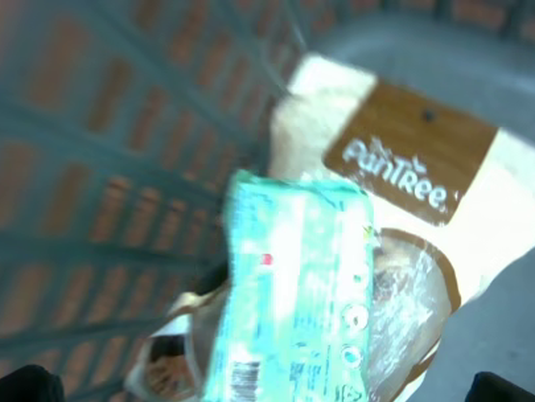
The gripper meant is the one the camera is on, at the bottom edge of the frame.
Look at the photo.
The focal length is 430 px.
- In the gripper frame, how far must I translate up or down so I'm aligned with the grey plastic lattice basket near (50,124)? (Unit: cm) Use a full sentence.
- In the wrist camera image, the vertical offset of the grey plastic lattice basket from the gripper's pointing line is 4.8 centimetres up.
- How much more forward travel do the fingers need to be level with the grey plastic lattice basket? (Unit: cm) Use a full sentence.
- Along where the gripper points, the separation between its tips and the grey plastic lattice basket is 5.2 centimetres.
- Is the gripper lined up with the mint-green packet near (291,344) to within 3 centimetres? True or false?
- False
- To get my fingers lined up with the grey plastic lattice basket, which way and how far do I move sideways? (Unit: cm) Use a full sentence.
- With respect to the gripper tips, the lateral displacement of the grey plastic lattice basket is 5.8 centimetres to the left.
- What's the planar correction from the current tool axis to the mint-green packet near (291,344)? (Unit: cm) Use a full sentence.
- The sideways and vertical offset from the gripper's axis to the mint-green packet near (291,344) is 1.5 centimetres to the right and 5.7 centimetres down.
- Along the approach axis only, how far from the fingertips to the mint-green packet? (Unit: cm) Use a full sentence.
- The fingertips would come level with the mint-green packet after a forward move of 8.3 centimetres.
